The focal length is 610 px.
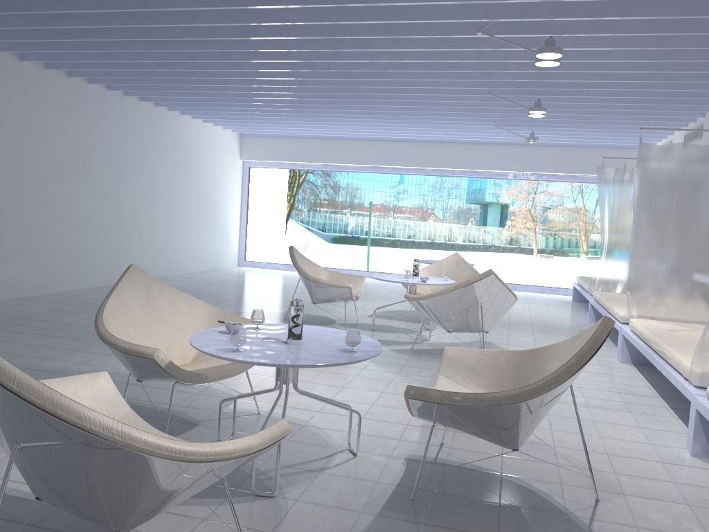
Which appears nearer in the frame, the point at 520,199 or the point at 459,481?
the point at 459,481

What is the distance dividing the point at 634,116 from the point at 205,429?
6.25m

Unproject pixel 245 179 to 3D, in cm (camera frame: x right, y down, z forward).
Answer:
(-206, -164, 1157)

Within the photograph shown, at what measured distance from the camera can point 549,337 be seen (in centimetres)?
622

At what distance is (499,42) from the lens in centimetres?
476

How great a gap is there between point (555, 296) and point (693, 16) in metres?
6.70

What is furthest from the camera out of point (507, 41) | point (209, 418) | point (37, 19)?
point (37, 19)

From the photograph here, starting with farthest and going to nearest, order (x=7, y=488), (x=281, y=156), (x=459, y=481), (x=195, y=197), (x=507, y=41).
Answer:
(x=281, y=156) → (x=195, y=197) → (x=507, y=41) → (x=459, y=481) → (x=7, y=488)

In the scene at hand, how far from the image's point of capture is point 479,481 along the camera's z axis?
262cm

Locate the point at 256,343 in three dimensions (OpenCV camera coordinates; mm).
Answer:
(-411, 324, 2576)

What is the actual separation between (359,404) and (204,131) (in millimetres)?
7558

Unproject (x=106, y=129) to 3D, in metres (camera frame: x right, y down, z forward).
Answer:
(-3.10, -1.71, 7.69)

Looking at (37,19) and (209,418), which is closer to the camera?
(209,418)

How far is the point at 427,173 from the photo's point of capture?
1070 cm

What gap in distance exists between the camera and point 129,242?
8.33 m

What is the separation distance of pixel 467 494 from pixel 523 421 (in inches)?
17.1

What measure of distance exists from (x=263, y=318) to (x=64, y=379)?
0.96 m

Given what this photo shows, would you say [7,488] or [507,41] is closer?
[7,488]

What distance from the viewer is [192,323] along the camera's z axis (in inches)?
134

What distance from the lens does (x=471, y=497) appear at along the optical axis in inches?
97.0

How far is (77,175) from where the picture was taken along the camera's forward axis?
23.8 ft

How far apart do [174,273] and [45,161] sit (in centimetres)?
310

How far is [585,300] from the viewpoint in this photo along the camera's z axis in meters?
9.43
